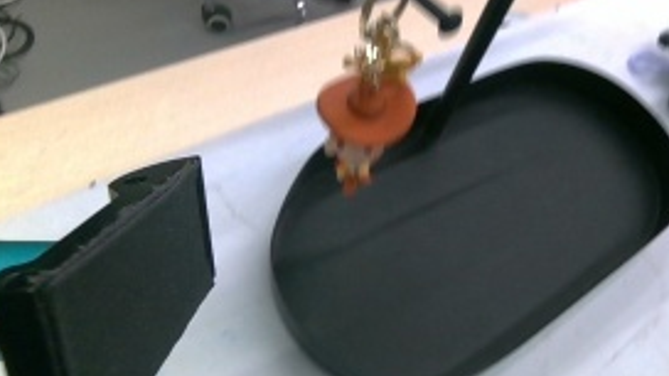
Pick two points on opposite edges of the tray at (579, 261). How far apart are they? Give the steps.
True span ≈ 15.6 cm
Opposite edges: (419, 106), (528, 337)
Span in the image = √((528 - 419)² + (337 - 106)²) = 255 px
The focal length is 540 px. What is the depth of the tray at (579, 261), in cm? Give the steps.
Distance = focal length × true span / span in the image = 540 × 15.6 / 255 = 33.0 cm
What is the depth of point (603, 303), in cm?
32.8
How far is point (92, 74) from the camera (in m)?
1.10
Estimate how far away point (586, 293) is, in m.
0.31
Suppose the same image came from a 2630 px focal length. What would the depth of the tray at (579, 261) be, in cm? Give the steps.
Distance = focal length × true span / span in the image = 2630 × 15.6 / 255 = 160.9 cm
